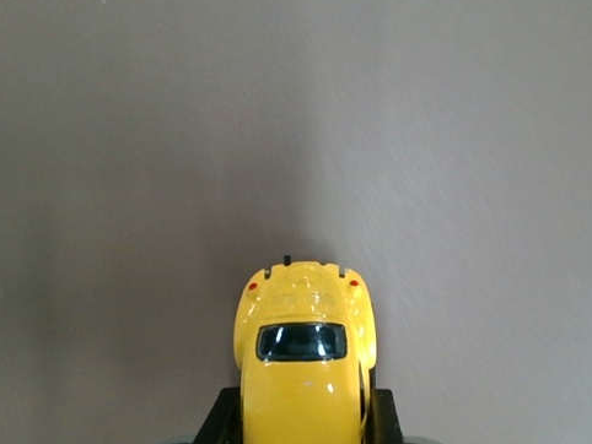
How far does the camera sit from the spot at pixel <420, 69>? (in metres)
The camera is 0.187 metres from the spot at pixel <420, 69>.
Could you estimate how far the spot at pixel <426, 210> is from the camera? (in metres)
Roughly 0.189 metres from the viewpoint.
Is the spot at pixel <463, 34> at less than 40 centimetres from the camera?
Yes
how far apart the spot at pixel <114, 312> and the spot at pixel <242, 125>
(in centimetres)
Somewhere around 8.8 centimetres.
